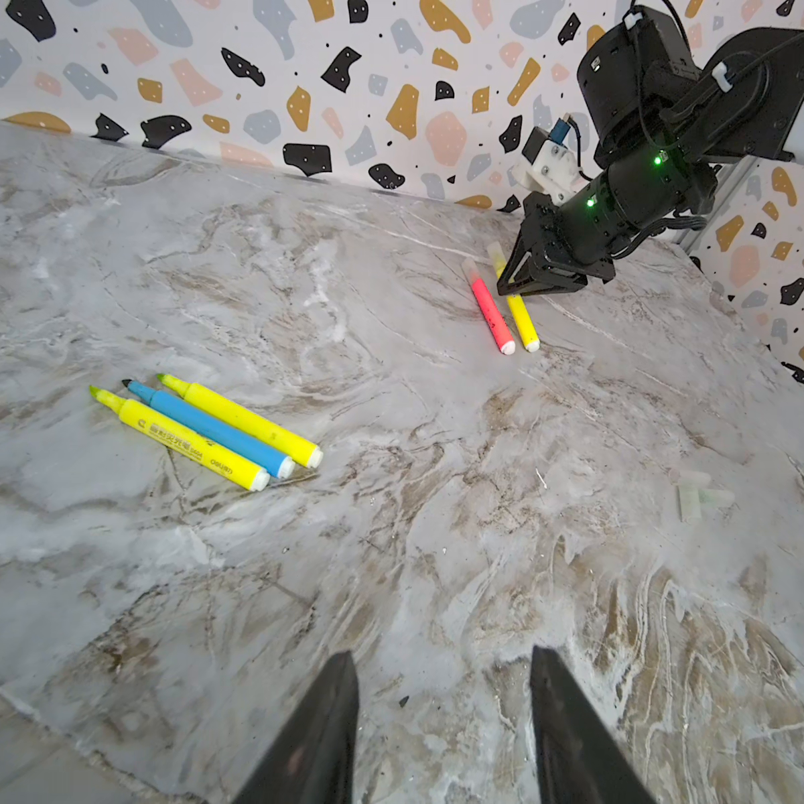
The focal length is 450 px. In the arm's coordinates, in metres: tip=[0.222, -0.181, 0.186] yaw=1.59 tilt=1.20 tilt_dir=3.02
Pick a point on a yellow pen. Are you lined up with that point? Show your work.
Yellow pen: at (136, 414)
Going straight down, the gripper lands at: (324, 776)
Error right in the image ~ -0.145 m
Error up in the image ~ 0.168 m
Image right, in the arm's axes = (cos(yaw), sin(yaw)) = (cos(1.59), sin(1.59)) = (-0.019, 1.000)
Image up, in the arm's axes = (-sin(yaw), cos(yaw)) = (-1.000, -0.019)
Move = error right * image right + error up * image up = -0.145 * (-0.019, 1.000) + 0.168 * (-1.000, -0.019) = (-0.165, -0.148) m
Target = tip + move = (0.222, -0.181) + (-0.165, -0.148) = (0.057, -0.329) m
Length of the move = sqrt((-0.165)**2 + (-0.148)**2) = 0.222 m
Lined up (within 0.02 m)? 0.222 >= 0.02, so no
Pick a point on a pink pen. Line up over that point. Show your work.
Pink pen: at (493, 316)
Going straight down, the gripper lands at: (324, 776)
Error right in the image ~ 0.111 m
Error up in the image ~ 0.359 m
Image right, in the arm's axes = (cos(yaw), sin(yaw)) = (cos(1.59), sin(1.59)) = (-0.019, 1.000)
Image up, in the arm's axes = (-sin(yaw), cos(yaw)) = (-1.000, -0.019)
Move = error right * image right + error up * image up = 0.111 * (-0.019, 1.000) + 0.359 * (-1.000, -0.019) = (-0.361, 0.104) m
Target = tip + move = (0.222, -0.181) + (-0.361, 0.104) = (-0.139, -0.077) m
Length of the move = sqrt((-0.361)**2 + 0.104**2) = 0.376 m
Already lined up (within 0.02 m)? 0.376 >= 0.02, so no
